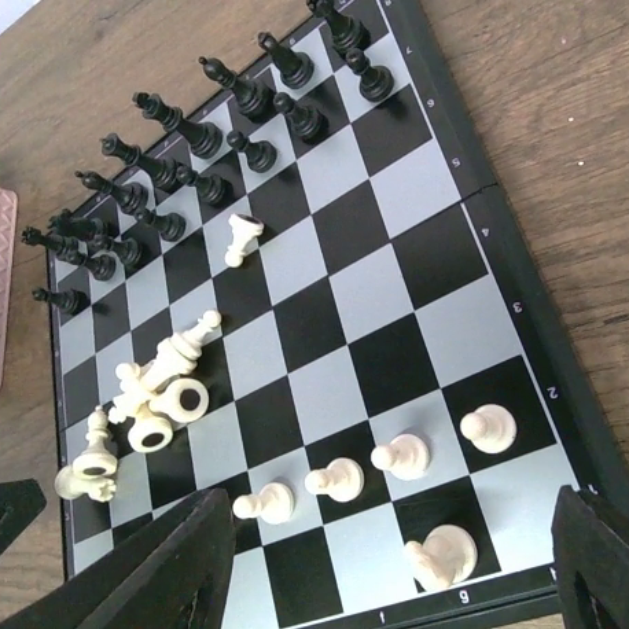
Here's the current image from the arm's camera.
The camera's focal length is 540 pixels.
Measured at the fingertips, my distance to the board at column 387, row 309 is 12.4cm.
